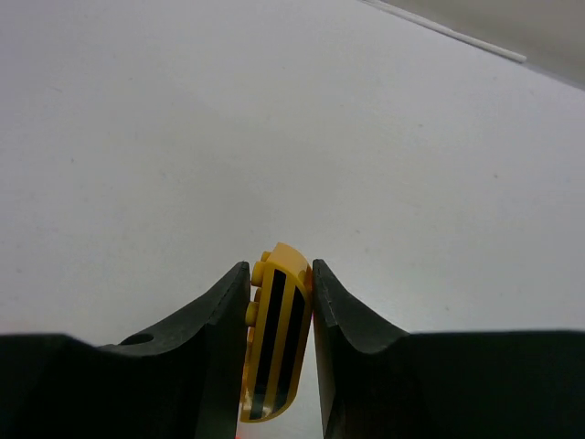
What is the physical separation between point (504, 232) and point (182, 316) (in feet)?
1.110

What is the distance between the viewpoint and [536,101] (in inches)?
15.96

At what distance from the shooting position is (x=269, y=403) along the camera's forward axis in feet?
0.427

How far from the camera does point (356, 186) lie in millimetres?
340

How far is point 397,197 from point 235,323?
0.270 meters

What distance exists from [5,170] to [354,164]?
12.17 inches

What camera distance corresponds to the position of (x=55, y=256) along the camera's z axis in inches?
11.30

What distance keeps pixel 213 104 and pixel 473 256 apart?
0.285m

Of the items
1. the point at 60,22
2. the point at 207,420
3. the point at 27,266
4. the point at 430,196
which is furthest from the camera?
the point at 60,22

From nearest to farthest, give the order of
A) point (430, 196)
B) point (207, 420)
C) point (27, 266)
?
point (207, 420) → point (27, 266) → point (430, 196)

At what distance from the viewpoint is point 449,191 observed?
0.349 m

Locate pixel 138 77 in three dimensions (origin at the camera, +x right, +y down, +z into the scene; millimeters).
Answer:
(-155, -144, 356)

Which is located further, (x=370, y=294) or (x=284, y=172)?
(x=284, y=172)

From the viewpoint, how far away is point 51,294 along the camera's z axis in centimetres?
27.7

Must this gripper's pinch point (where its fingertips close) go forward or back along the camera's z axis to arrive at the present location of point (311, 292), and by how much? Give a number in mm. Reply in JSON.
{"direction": "back", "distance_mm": 19}

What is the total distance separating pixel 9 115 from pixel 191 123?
0.534 feet

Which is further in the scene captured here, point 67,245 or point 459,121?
point 459,121

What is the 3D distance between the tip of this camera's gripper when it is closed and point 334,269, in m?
0.166

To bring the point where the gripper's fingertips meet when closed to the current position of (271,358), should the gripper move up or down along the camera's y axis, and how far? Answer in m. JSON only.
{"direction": "down", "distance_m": 0.029}

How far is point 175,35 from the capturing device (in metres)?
0.380

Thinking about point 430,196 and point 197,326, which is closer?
point 197,326

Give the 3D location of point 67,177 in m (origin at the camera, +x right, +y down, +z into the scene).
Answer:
(-0.198, -0.039, 0.311)

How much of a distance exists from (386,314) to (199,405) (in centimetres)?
25.8

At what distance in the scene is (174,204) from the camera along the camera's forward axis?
314mm

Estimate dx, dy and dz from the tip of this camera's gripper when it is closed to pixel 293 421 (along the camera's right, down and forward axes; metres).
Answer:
(0.005, 0.128, 0.116)

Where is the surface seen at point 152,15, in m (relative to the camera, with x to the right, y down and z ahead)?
(-0.154, -0.224, 0.387)

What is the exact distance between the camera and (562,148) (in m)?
0.385
